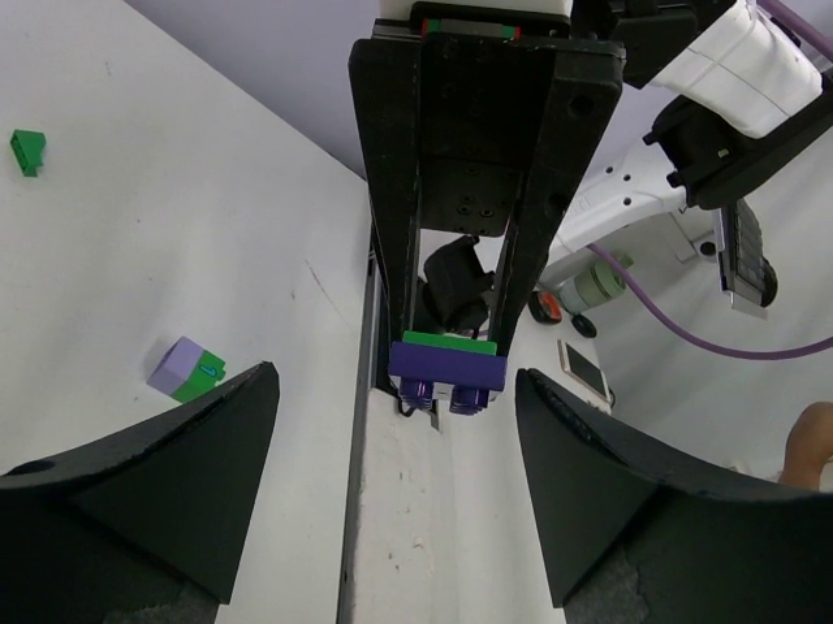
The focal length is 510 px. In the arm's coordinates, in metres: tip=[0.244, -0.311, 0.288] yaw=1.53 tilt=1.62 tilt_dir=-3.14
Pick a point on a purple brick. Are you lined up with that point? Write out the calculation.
Purple brick: pixel (447, 373)
Going straight down, the gripper lands at: (394, 375)
Error right in the picture ~ 0.004 m
Error up in the picture ~ -0.006 m
Picture right, in the arm's axes = (cos(yaw), sin(yaw)) = (cos(1.53), sin(1.53)) = (0.041, 0.999)
Picture up, in the arm's axes = (-sin(yaw), cos(yaw)) = (-0.999, 0.041)
Move = error right * picture right + error up * picture up = 0.004 * (0.041, 0.999) + (-0.006) * (-0.999, 0.041) = (0.006, 0.004) m
Target = tip + move = (0.244, -0.311) + (0.006, 0.004) = (0.250, -0.307) m
Length of the move = sqrt(0.006**2 + 0.004**2) = 0.007 m
Lined up (within 0.02 m)? 0.007 < 0.02, so yes
